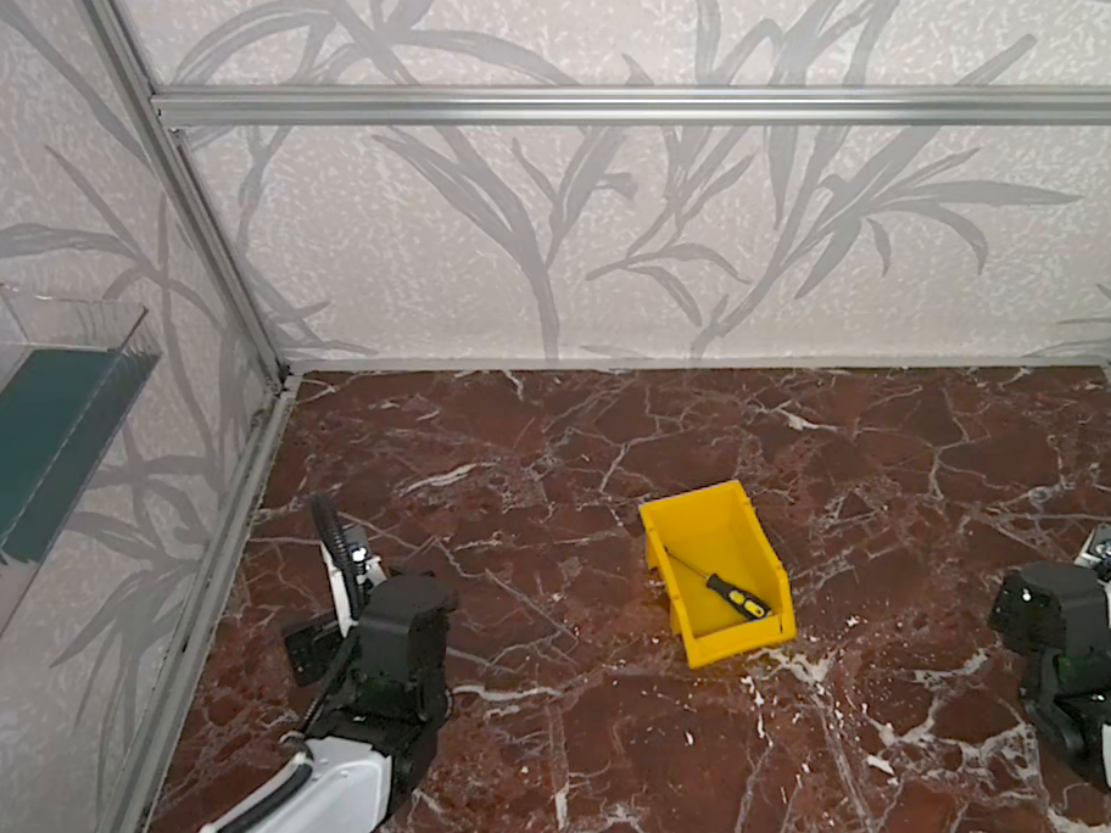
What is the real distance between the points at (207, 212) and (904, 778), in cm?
99.2
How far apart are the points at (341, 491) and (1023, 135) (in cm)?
91.4
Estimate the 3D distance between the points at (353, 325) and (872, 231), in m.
0.702
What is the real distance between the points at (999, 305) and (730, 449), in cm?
42.7
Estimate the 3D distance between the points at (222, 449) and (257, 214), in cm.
30.5
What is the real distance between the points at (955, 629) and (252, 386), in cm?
96.8
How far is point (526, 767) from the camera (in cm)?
88.5
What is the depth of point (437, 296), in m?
1.193
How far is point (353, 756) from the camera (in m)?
0.610
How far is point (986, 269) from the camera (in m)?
1.174
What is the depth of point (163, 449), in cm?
103.0
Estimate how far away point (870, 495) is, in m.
1.102
